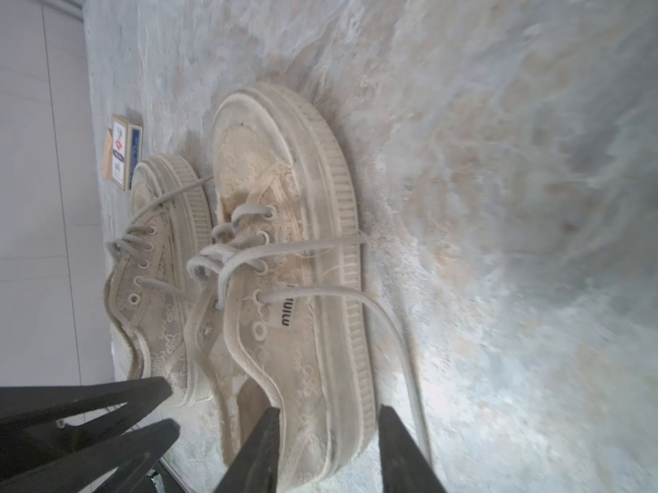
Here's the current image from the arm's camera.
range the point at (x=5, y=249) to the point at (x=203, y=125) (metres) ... 0.52
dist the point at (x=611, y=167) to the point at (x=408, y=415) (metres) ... 0.16
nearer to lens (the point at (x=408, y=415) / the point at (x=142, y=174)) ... point at (x=408, y=415)
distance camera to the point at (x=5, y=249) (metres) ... 0.51
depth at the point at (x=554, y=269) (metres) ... 0.13
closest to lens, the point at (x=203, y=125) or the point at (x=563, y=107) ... point at (x=563, y=107)
